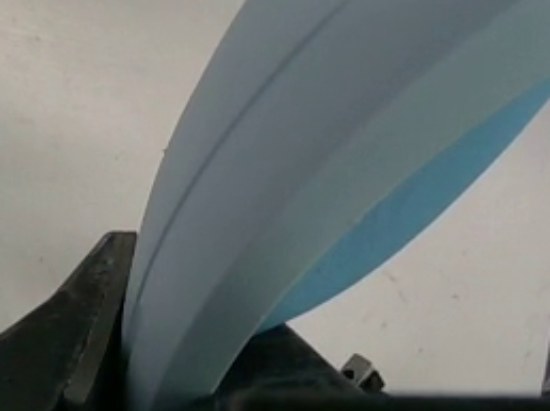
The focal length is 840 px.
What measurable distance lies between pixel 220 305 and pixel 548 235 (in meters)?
0.748

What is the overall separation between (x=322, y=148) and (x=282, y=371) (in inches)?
1.14

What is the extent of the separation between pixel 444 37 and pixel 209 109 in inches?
1.17

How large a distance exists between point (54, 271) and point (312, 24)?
41.0 centimetres

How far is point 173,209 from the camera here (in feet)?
0.278

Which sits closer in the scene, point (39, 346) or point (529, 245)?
point (39, 346)

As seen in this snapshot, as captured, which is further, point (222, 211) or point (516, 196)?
point (516, 196)

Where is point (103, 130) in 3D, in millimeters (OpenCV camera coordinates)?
(-98, -43, 471)

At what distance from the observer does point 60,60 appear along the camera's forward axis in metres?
0.448

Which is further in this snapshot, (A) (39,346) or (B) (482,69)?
(A) (39,346)

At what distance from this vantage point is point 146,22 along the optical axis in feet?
1.573

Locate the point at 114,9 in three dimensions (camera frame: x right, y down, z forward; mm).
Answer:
(-92, -112, 465)

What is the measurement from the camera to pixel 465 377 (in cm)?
72.6

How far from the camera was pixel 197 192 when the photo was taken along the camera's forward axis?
0.081 meters

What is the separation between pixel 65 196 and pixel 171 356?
0.398 metres

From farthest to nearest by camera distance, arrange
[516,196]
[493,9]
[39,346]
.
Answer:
[516,196], [39,346], [493,9]

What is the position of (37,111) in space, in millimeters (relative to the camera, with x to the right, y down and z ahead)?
(-129, -51, 444)

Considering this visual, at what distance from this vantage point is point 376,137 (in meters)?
0.068

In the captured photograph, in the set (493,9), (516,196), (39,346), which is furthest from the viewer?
(516,196)

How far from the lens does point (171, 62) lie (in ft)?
1.623

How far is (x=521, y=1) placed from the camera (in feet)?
0.205

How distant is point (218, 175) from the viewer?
0.079m
